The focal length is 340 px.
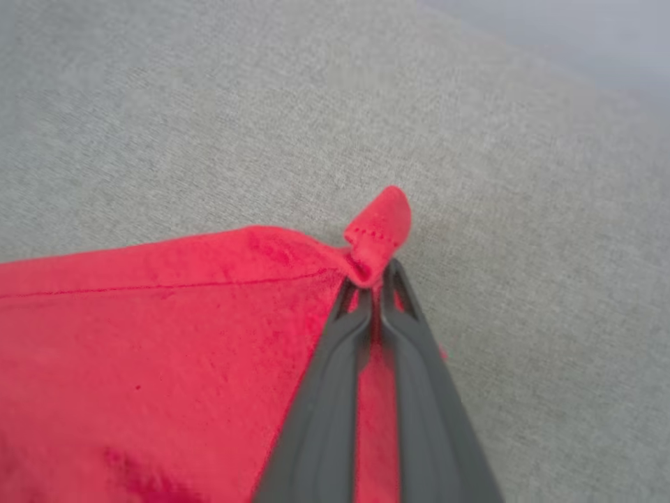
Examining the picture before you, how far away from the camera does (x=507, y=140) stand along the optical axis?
19.9cm

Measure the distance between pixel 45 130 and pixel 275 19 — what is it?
159 mm

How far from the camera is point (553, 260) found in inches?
7.07

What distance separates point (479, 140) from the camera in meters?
0.200

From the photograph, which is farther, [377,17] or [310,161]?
[377,17]

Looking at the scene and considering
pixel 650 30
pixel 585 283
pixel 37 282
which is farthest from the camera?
pixel 650 30

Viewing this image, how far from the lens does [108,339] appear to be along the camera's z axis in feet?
0.606

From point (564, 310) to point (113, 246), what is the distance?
9.85 inches

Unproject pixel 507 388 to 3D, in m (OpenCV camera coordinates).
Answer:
(0.089, 0.071, 0.168)

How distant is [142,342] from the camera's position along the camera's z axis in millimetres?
181

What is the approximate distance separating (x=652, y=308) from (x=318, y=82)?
237 mm

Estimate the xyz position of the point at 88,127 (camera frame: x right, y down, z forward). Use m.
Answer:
(-0.147, -0.075, 0.216)

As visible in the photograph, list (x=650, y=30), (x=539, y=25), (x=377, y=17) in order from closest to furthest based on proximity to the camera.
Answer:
(x=377, y=17)
(x=650, y=30)
(x=539, y=25)

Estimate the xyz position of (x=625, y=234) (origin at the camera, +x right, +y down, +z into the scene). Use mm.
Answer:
(170, -10, 181)

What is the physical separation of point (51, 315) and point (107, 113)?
4.75 inches

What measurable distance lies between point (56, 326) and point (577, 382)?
0.277m

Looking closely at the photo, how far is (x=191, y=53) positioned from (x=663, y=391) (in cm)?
34.1

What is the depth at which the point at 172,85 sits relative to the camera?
0.219 meters

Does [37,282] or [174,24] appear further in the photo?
[174,24]

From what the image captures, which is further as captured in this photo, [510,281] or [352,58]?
[352,58]

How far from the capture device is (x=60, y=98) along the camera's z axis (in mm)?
222

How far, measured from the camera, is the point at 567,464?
159 mm

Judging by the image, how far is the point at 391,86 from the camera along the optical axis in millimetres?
212
